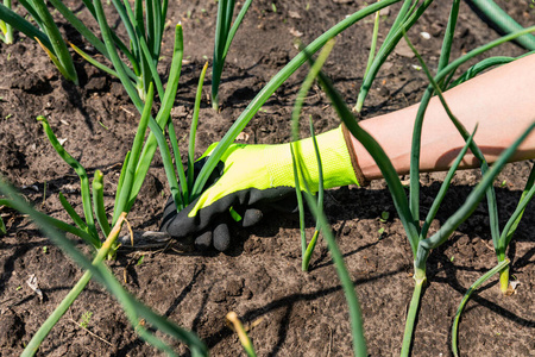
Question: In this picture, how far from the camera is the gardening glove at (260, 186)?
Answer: 0.680 m.

